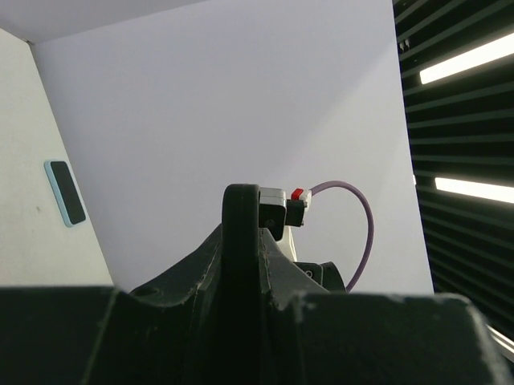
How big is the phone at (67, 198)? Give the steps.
Physical span: about 14.8 cm
Opposite edges: (54, 161), (77, 224)
Span in pixels = sqrt((77 - 54)^2 + (224 - 161)^2) = 67 px
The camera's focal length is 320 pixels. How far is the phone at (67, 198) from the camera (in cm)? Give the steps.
Depth = focal length * physical span / span in pixels = 320 * 14.8 / 67 = 70.7 cm
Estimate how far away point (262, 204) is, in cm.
25.3
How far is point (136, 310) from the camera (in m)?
0.042
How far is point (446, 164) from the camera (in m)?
2.578
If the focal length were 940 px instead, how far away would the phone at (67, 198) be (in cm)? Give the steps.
Depth = focal length * physical span / span in pixels = 940 * 14.8 / 67 = 207.6 cm
